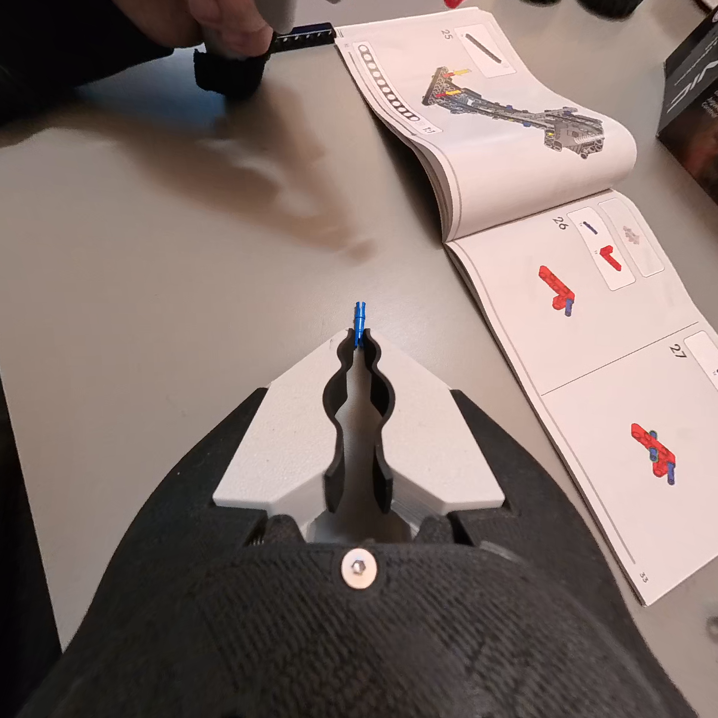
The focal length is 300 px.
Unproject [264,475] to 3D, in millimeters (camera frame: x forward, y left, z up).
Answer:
(69, 21, -27)

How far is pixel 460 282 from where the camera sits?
17.1 cm

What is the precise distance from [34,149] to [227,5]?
131 millimetres

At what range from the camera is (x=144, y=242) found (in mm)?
158

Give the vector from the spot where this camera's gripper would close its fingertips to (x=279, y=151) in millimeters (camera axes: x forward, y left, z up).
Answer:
(30, 48, 111)

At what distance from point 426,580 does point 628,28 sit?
1.405 feet

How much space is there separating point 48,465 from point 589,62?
428mm

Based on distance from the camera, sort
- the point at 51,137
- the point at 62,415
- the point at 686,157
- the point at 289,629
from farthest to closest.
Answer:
1. the point at 686,157
2. the point at 51,137
3. the point at 62,415
4. the point at 289,629

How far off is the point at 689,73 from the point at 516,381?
0.265m

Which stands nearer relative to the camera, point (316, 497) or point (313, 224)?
point (316, 497)

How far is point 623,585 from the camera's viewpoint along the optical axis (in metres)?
0.136

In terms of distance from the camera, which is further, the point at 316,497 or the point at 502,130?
the point at 502,130

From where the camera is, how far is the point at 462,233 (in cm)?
17.3

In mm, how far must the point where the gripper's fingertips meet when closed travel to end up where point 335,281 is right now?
32

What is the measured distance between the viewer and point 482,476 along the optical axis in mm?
69

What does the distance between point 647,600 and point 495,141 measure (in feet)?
0.770

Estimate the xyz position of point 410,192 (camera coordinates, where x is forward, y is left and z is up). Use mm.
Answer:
(184, -31, 102)

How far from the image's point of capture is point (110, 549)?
0.396ft

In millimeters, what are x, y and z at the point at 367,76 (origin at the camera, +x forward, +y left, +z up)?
(205, -6, 192)

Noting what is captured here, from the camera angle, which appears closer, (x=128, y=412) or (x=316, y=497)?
(x=316, y=497)

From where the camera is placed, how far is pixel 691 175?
21.1 cm

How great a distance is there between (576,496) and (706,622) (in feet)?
0.238

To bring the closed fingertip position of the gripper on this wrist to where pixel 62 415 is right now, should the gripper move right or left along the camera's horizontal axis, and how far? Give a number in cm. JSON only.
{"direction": "left", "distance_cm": 13.0}

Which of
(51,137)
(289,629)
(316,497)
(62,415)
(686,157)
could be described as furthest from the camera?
(686,157)

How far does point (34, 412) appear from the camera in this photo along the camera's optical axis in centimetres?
13.1

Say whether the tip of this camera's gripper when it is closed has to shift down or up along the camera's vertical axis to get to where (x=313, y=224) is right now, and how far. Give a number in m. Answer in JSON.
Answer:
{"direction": "up", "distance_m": 0.062}

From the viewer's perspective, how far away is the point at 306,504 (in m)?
0.069
